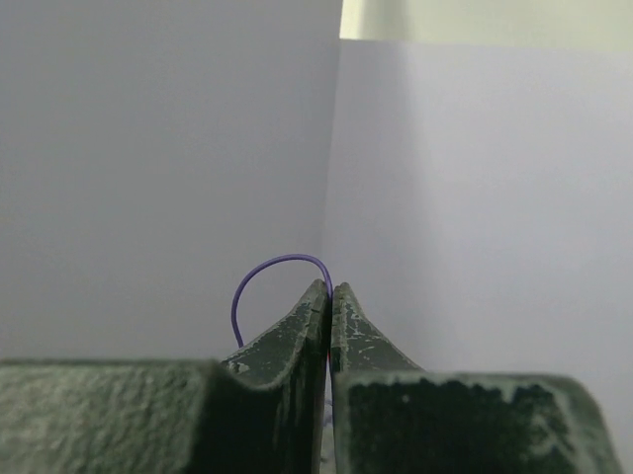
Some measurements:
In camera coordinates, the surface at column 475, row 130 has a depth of 72.3cm.
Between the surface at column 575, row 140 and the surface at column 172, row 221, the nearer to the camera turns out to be the surface at column 575, row 140.
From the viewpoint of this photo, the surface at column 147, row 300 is 73.1cm away.
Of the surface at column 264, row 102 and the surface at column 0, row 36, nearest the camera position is the surface at column 0, row 36.
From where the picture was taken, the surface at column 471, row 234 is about 75.2cm away.
